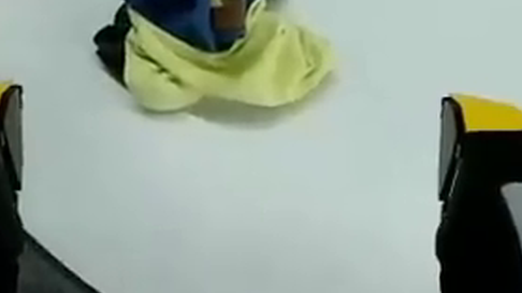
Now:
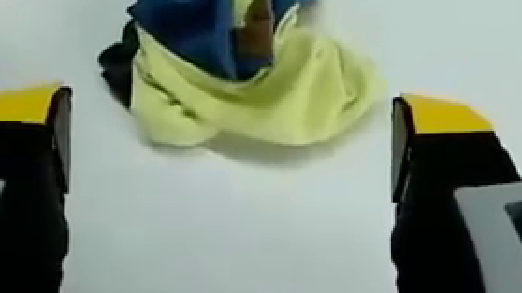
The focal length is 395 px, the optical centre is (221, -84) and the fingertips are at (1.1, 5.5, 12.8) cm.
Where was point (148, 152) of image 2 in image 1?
[139, 117]
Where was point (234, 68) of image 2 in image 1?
[214, 40]
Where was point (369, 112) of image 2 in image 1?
[325, 80]
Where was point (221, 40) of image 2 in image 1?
[202, 18]
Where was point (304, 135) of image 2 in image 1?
[272, 97]
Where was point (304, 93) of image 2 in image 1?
[271, 63]
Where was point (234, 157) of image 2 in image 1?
[212, 120]
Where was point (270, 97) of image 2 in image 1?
[243, 66]
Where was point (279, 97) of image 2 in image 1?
[251, 66]
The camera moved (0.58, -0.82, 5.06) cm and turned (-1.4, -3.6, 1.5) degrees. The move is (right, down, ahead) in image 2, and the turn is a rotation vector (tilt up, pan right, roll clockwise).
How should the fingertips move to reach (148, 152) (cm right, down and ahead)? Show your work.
Same point in image 1: (139, 117)
Lens distortion: too large to triangulate
Depth by eye ≈ 22.1 cm
Right of the camera ≈ -4.7 cm
Down from the camera ≈ 15.4 cm
Offset = (right, down, depth) - fingertips = (-4.7, 15.4, 22.1) - (1.1, 5.5, 12.8) = (-5.8, 9.9, 9.3) cm
Is that point where the fingertips would close? no
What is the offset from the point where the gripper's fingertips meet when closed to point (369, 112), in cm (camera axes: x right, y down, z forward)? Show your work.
Same point in image 1: (325, 80)
Lens distortion: too large to triangulate
Depth by eye ≈ 20.9 cm
Right of the camera ≈ 9.1 cm
Down from the camera ≈ 12.1 cm
Offset = (right, down, depth) - fingertips = (9.1, 12.1, 20.9) - (1.1, 5.5, 12.8) = (8.0, 6.6, 8.1) cm
Is that point where the fingertips would close? no
